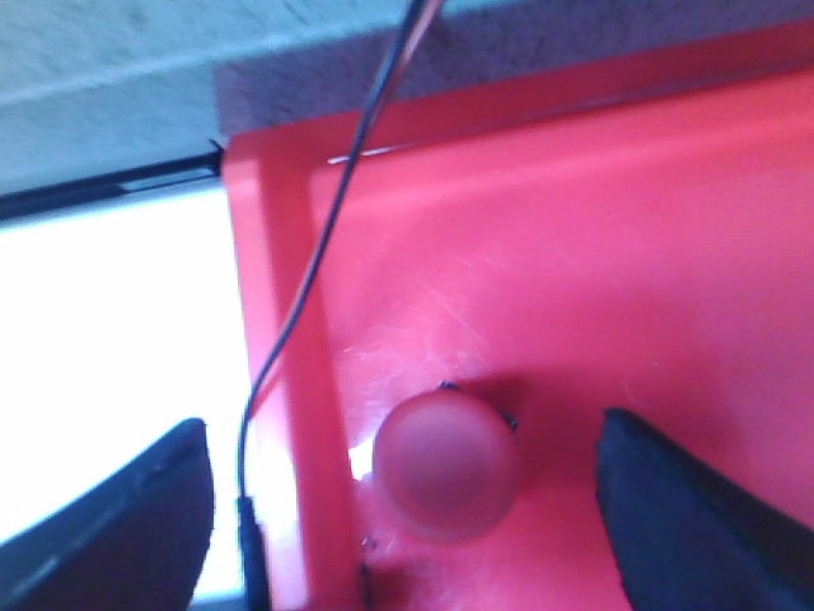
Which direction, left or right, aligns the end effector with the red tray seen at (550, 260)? Should be right.
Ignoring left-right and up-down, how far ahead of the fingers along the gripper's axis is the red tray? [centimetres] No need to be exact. Roughly 13 cm ahead of the tips.
